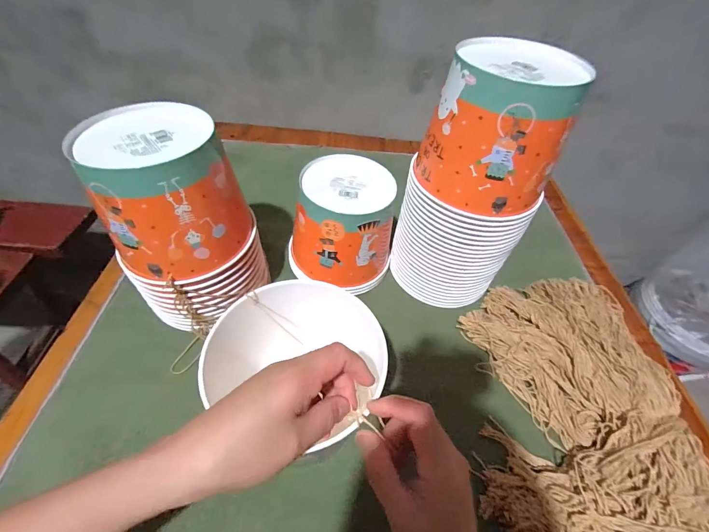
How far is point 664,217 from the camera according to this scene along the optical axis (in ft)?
3.282

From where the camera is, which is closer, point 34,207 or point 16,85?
point 16,85

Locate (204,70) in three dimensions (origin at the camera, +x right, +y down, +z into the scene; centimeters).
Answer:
(-34.3, -44.7, 73.8)

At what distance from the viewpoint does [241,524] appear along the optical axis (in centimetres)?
32.1

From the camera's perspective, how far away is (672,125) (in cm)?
83.7

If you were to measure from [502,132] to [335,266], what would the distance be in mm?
259

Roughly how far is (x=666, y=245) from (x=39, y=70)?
1860 mm

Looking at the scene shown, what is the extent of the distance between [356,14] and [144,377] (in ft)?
2.487

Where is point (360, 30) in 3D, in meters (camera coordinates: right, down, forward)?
(0.013, -0.501, 0.688)

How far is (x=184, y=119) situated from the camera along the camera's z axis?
0.343 metres

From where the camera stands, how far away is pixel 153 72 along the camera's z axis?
74.5 cm

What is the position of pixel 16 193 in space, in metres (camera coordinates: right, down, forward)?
(-1.142, -0.246, 1.093)

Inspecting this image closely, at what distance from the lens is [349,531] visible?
0.324 metres

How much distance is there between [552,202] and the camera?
27.77 inches

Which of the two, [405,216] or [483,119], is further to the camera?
[405,216]

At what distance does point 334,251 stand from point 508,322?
26.4cm

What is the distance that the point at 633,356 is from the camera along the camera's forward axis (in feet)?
1.272

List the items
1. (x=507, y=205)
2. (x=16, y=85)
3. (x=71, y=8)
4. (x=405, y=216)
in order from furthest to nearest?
(x=16, y=85) → (x=71, y=8) → (x=405, y=216) → (x=507, y=205)

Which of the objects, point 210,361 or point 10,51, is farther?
point 10,51

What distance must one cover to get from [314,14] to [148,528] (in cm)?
86.2

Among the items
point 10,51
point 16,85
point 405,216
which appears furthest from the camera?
point 16,85

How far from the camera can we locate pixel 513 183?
335 mm

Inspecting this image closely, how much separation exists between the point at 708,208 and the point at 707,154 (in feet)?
0.581
